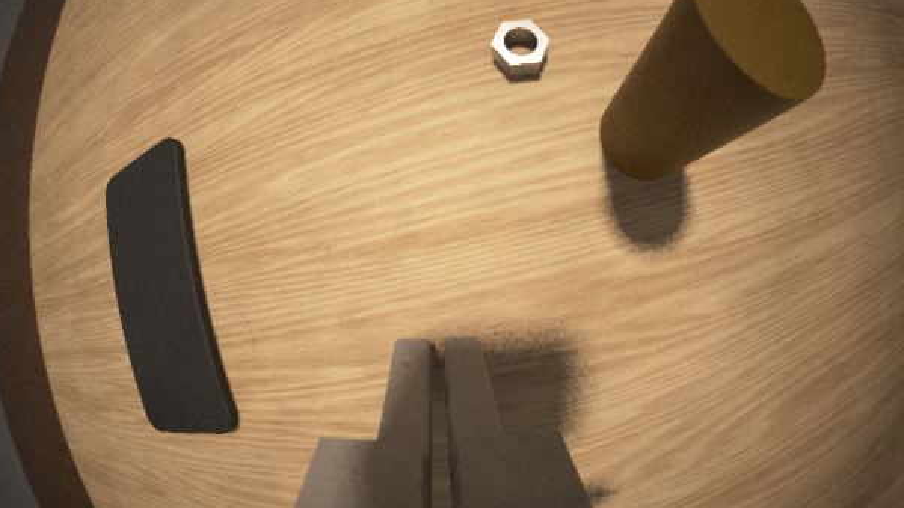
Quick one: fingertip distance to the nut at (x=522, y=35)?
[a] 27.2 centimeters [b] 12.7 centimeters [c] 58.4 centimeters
b
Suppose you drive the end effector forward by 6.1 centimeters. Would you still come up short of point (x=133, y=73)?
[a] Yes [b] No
a
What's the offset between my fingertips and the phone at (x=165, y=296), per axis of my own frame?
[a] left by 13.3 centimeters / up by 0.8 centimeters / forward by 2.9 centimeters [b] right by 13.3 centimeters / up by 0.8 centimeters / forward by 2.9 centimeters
a
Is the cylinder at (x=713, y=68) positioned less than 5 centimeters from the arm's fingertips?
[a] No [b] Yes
a
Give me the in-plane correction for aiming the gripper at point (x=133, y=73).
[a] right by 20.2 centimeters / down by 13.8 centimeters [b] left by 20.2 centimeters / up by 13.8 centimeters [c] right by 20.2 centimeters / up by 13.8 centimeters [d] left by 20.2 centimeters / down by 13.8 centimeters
b
